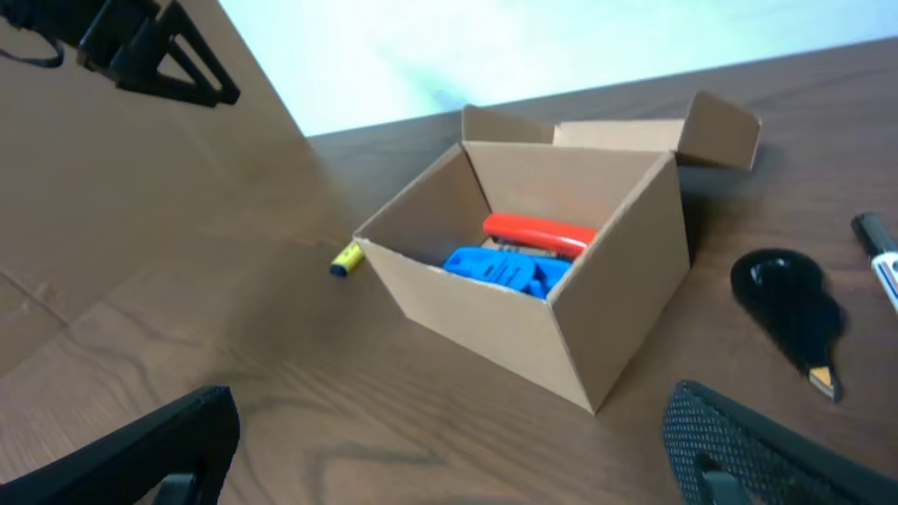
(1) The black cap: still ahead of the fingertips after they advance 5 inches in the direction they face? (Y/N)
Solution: Y
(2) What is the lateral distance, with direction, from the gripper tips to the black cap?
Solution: Right: 10.2 inches
